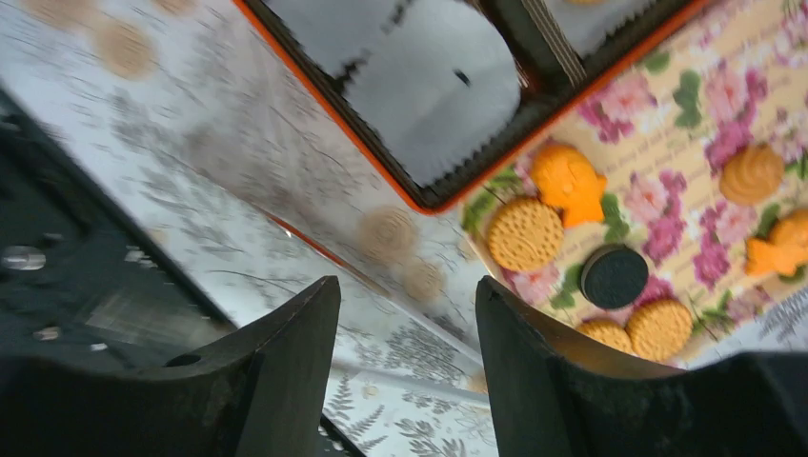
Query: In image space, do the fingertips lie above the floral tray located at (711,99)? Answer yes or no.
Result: no
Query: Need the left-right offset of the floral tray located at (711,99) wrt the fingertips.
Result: 19.5 cm right
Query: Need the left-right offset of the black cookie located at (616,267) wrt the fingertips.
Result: 14.0 cm right
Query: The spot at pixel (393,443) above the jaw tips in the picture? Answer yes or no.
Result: no
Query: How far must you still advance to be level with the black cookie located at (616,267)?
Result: around 7.7 cm
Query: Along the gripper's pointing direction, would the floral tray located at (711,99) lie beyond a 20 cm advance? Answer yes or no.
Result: no
